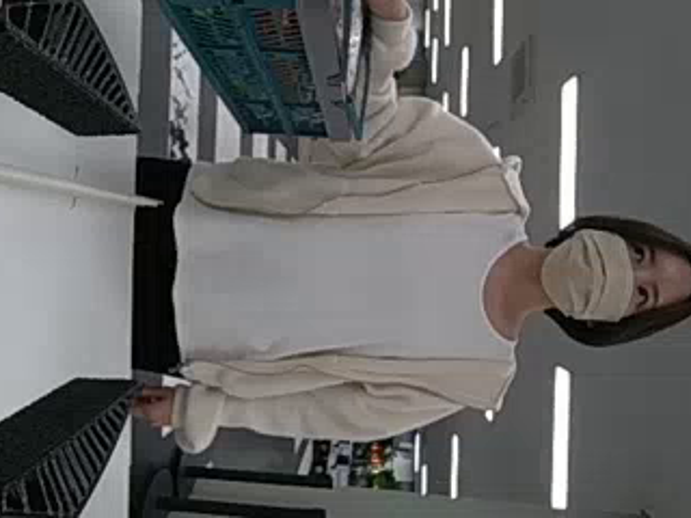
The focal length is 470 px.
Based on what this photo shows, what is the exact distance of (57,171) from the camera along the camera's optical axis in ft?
1.65

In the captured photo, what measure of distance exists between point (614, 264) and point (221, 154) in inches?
116.06

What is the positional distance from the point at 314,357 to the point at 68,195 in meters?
0.43

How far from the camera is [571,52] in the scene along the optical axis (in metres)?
4.11

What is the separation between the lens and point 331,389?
0.80 metres

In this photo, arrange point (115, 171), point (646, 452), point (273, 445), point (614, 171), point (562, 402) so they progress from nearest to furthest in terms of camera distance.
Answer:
point (115, 171) < point (646, 452) < point (614, 171) < point (562, 402) < point (273, 445)

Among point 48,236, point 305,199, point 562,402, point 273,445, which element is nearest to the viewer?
point 48,236

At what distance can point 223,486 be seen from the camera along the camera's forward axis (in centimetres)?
295.6

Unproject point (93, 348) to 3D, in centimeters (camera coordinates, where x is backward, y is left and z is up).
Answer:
(-57.1, 32.1, -11.5)

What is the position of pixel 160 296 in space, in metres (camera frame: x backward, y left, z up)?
(-0.739, 0.301, -0.062)

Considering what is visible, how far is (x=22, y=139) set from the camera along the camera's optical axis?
0.45 m

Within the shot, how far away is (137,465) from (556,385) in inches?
133.50

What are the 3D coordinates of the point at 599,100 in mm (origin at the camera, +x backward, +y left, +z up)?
(-3593, -1862, 1175)

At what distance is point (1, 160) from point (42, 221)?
74mm

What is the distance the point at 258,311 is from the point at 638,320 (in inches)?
23.62

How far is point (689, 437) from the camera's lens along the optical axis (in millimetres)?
2513

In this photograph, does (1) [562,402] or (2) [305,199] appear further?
(1) [562,402]

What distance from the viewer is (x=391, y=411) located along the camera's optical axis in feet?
2.64

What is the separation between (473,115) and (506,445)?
5022 millimetres

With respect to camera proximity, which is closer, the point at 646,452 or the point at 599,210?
the point at 646,452

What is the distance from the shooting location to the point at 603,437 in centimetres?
333.5

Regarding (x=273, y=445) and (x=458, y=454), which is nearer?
(x=273, y=445)

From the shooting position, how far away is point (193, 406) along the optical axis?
2.543ft
